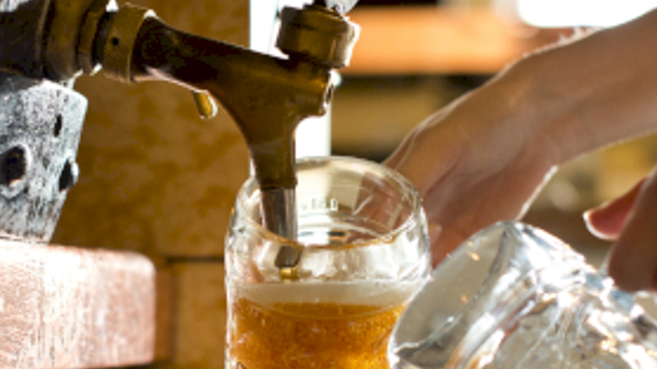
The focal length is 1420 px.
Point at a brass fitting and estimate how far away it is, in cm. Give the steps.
Pixel: (223, 65)
Edge pixels: (36, 41), (346, 65)
Apparent size = sqrt((346 - 36)^2 + (65 - 41)^2) = 311 px
Real size: about 14.2 cm
Distance = focal length * real size / apparent size = 1420 * 14.2 / 311 = 64.8 cm
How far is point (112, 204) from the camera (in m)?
0.972
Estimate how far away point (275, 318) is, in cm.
62.7
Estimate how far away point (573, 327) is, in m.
0.641
